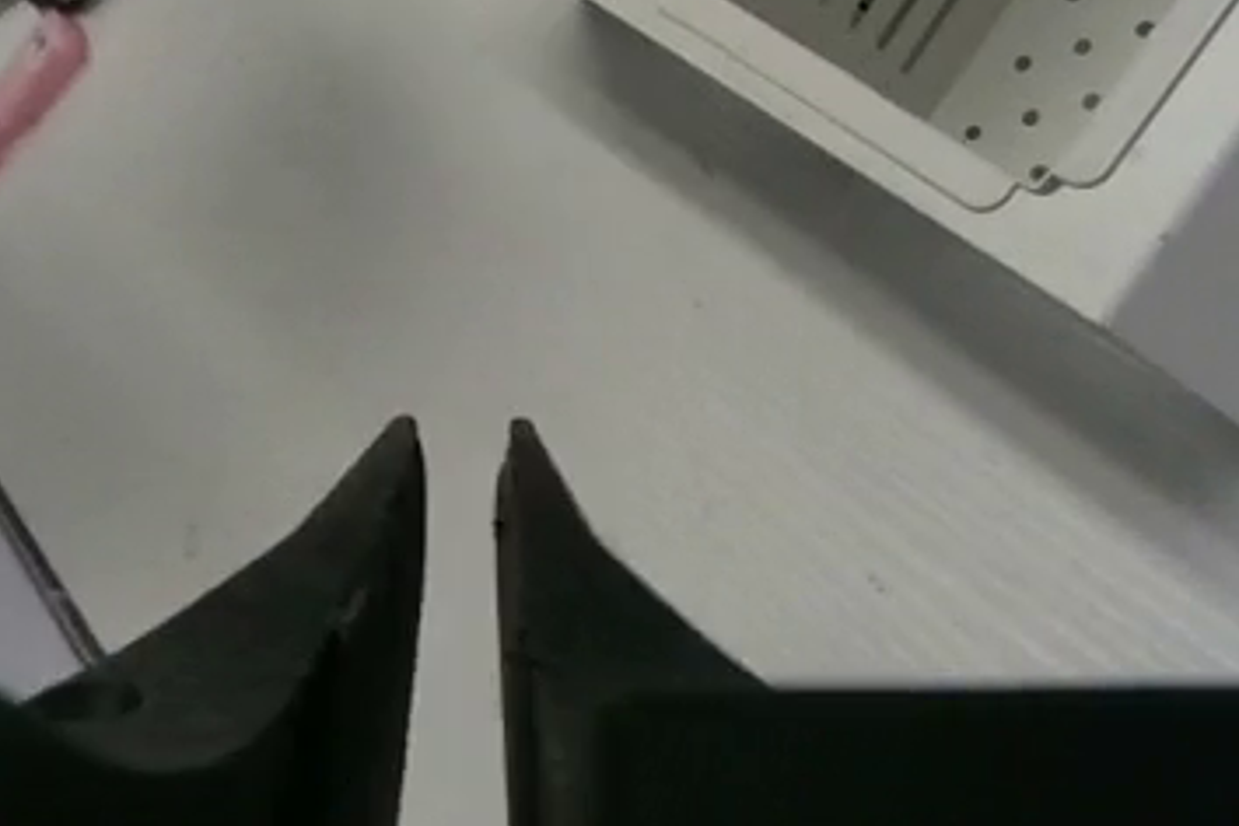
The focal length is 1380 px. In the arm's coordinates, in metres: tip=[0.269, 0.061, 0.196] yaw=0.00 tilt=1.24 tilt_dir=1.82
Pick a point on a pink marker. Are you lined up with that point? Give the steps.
Pink marker: at (33, 85)
Spot straight below the gripper: (998, 567)
Gap right in the picture: about -0.353 m
Gap up in the picture: about 0.199 m
Picture right, in the arm's axes = (cos(yaw), sin(yaw)) = (cos(0.00), sin(0.00)) = (1.000, 0.000)
Picture up, in the arm's axes = (-sin(yaw), cos(yaw)) = (0.000, 1.000)
Move = gap right * picture right + gap up * picture up = -0.353 * (1.000, 0.000) + 0.199 * (0.000, 1.000) = (-0.353, 0.199) m
Target = tip + move = (0.269, 0.061) + (-0.353, 0.199) = (-0.084, 0.260) m
Length of the move = sqrt((-0.353)^2 + 0.199^2) = 0.405 m
Lined up (within 0.02 m)? 0.405 >= 0.02, so no
